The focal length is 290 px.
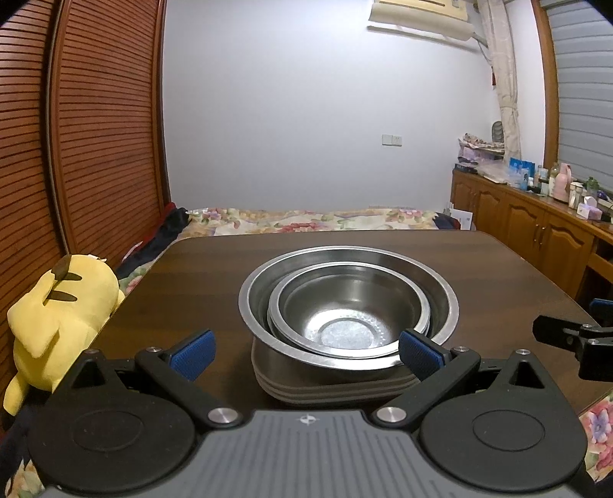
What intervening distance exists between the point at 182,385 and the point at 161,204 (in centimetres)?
147.8

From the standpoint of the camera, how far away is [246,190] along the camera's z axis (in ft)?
7.40

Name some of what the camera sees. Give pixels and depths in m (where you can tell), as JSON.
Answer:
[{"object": "large steel bowl", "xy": [441, 295], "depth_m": 0.227}, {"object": "yellow plush toy", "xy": [58, 318]}, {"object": "dark wooden table", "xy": [498, 276], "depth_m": 0.402}, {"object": "small steel bowl", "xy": [347, 312], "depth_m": 0.273}]

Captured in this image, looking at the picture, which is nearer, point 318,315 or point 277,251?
point 318,315

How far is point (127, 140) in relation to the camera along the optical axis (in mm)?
941

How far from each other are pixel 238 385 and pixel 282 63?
91.50 inches

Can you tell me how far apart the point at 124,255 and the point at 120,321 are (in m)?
0.87

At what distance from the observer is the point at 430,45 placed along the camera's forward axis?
1728 millimetres

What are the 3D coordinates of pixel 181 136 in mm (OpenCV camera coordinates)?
(-1069, -1087, 2020)

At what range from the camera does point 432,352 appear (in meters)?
0.11

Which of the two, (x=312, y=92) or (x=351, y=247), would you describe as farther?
(x=312, y=92)

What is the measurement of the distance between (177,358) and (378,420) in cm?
8.1

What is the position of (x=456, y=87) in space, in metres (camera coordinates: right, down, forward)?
(1.254, -1.564, 1.887)

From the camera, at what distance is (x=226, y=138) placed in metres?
2.06

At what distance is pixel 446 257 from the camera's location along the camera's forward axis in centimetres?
46.8

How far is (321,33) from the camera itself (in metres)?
1.71

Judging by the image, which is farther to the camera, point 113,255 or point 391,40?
point 391,40

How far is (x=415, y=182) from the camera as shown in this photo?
7.440ft
